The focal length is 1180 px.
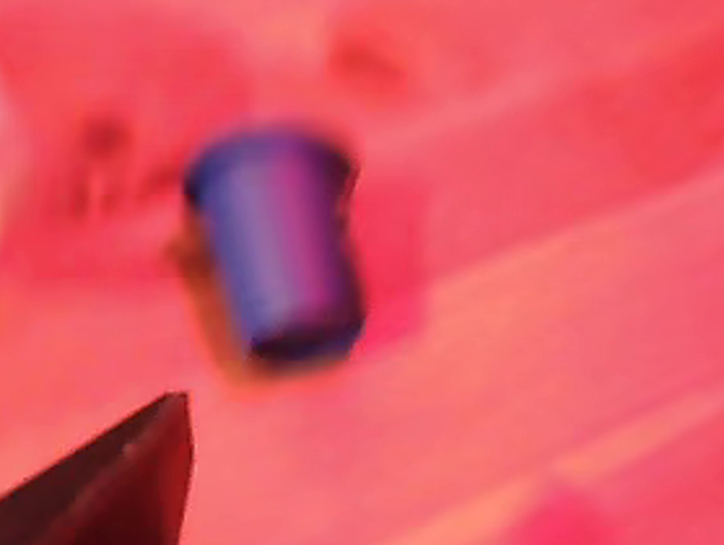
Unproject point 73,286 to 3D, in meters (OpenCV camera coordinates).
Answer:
(-0.057, 0.003, 0.240)

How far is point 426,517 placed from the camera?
212 millimetres

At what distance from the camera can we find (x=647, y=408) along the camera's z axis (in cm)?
22.8

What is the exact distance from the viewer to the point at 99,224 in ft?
0.821

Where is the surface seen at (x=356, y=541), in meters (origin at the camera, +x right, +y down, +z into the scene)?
(-0.001, 0.046, 0.208)

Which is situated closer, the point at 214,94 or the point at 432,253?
the point at 432,253

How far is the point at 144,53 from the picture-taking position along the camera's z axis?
0.285 metres

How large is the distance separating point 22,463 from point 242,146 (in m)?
0.068

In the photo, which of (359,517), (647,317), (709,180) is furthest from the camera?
(709,180)

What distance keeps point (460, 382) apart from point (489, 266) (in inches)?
1.19

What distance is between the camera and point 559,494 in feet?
0.709

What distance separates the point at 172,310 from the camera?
23.7 centimetres

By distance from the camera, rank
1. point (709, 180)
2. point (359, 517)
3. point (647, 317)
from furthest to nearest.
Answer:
point (709, 180), point (647, 317), point (359, 517)

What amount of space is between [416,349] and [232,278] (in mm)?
40

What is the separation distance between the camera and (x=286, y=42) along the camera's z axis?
11.45 inches

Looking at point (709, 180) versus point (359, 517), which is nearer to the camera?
point (359, 517)

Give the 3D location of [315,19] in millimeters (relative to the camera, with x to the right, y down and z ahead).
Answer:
(-12, -65, 297)

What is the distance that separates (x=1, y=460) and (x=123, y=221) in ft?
0.190

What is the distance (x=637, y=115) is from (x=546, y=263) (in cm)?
5.4

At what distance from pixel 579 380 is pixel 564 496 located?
0.026m

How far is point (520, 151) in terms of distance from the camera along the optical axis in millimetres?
271

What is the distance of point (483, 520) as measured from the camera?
212 mm

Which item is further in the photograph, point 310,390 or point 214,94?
point 214,94
